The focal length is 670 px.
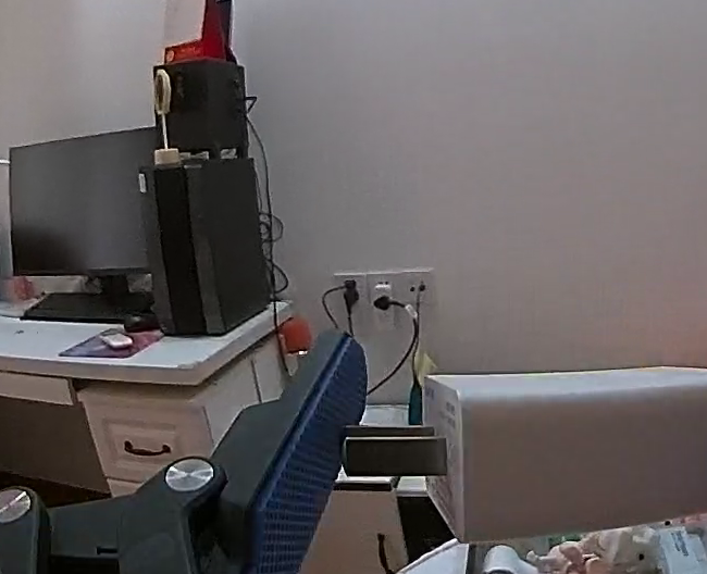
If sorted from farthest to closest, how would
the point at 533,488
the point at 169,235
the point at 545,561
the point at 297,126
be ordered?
the point at 297,126 → the point at 169,235 → the point at 545,561 → the point at 533,488

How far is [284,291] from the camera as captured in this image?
1.712 metres

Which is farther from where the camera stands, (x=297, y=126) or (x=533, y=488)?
(x=297, y=126)

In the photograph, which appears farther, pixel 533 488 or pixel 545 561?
pixel 545 561

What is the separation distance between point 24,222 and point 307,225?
82.1 cm

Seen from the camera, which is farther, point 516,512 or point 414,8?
point 414,8

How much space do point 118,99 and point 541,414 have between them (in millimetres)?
1890

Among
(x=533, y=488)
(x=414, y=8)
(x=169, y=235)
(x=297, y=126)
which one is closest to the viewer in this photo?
(x=533, y=488)

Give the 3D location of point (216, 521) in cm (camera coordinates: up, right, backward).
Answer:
(-2.9, -1.8, -7.9)

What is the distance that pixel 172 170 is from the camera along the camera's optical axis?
1.356m

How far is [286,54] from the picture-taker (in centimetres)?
160.3

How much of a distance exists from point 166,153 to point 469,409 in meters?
1.381

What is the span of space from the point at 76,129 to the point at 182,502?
1.972 metres

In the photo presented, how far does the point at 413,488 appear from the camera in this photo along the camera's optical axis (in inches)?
52.34

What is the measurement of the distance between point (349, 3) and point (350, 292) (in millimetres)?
704

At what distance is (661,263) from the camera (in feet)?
4.776

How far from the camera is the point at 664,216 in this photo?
143.4 cm

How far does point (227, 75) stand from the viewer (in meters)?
1.458

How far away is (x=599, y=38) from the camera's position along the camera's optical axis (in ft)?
4.572

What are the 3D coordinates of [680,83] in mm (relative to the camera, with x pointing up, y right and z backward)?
(465, 748, -1363)

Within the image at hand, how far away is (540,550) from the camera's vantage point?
0.554m

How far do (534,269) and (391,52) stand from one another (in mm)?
619

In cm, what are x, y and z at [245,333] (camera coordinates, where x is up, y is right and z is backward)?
(-10.2, -23.4, -142.7)
